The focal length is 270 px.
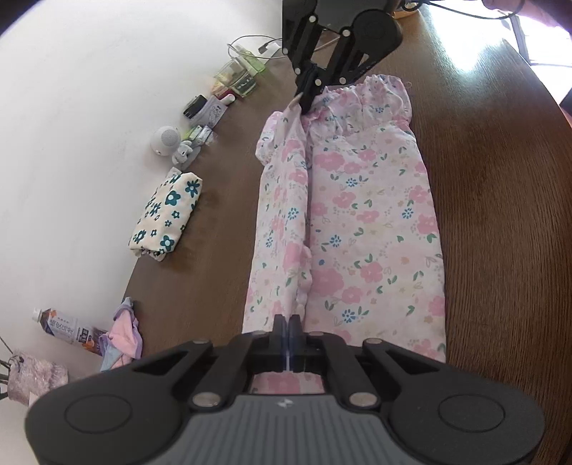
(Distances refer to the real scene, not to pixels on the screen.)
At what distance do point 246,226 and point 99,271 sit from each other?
0.462 m

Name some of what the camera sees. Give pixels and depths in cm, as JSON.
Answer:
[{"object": "dark wooden table", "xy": [500, 214], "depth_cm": 14.1}, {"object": "long pink floral garment", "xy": [358, 222], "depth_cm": 20.6}, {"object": "drink bottle", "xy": [64, 326], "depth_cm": 41.2}, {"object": "round white speaker", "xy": [165, 140], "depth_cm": 58.5}]

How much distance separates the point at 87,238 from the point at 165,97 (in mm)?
464

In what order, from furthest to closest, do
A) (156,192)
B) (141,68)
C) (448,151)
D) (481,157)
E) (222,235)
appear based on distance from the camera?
(141,68), (156,192), (222,235), (448,151), (481,157)

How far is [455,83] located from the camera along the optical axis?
20.7 centimetres

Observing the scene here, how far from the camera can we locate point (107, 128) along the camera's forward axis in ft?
1.699

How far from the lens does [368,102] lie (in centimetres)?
24.1

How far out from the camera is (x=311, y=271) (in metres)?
0.204

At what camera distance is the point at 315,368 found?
9.8 cm

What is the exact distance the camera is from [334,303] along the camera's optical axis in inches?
7.20

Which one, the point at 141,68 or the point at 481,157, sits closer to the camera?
the point at 481,157

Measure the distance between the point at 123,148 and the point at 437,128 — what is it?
0.697 metres

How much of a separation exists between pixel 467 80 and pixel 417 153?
0.148 metres

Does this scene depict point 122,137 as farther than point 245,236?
Yes

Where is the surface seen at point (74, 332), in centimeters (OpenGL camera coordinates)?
(-46.3, -16.1, -42.8)

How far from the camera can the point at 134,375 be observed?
0.205ft

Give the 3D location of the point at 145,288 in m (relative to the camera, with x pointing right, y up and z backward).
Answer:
(-0.282, -0.059, -0.478)

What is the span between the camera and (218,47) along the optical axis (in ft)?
2.397
